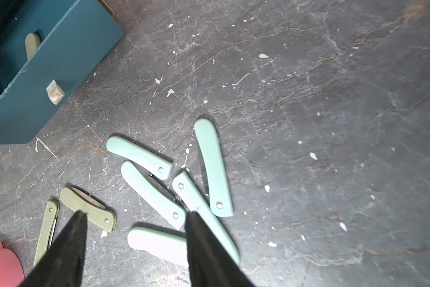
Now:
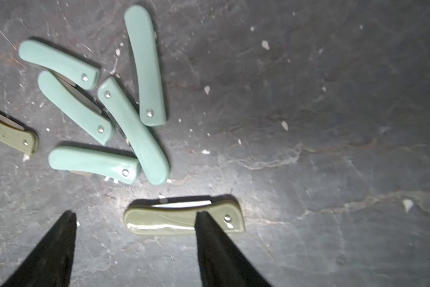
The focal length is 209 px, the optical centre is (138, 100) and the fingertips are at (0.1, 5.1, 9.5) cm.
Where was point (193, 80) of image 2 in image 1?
[254, 179]
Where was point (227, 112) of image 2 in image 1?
[288, 210]
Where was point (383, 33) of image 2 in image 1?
[413, 155]
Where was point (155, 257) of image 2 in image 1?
out of view
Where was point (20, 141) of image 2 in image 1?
[102, 219]
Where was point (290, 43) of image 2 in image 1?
[334, 156]
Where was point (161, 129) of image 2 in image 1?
[229, 219]
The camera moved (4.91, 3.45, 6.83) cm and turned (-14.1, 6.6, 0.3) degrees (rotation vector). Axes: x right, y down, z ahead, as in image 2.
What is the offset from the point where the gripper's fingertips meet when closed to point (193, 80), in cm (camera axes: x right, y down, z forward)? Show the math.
Match in image 1: (254, 179)
Lens distortion: small, but non-square pixels can throw off triangulation
Estimated depth ≈ 17.4 cm
Right of the camera = (x − centre x) × depth / focal length = (193 − 138) × 17.4 / 209 = 4.6 cm
Down from the camera = (y − centre y) × depth / focal length = (80 − 100) × 17.4 / 209 = -1.7 cm
Offset = (right, down, depth) − fingertips = (4.6, -1.7, 17.4) − (0.1, 5.1, 9.5) = (4.5, -6.8, 7.9) cm
Between the fingers? no
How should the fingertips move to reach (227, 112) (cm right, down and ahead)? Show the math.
Match in image 1: (288, 210)
Lens distortion: small, but non-square pixels can throw off triangulation
Estimated depth ≈ 16.6 cm
Right of the camera = (x − centre x) × depth / focal length = (227 − 138) × 16.6 / 209 = 7.1 cm
Down from the camera = (y − centre y) × depth / focal length = (112 − 100) × 16.6 / 209 = 1.0 cm
Offset = (right, down, depth) − fingertips = (7.1, 1.0, 16.6) − (0.1, 5.1, 9.5) = (7.0, -4.1, 7.1) cm
Between the fingers? no
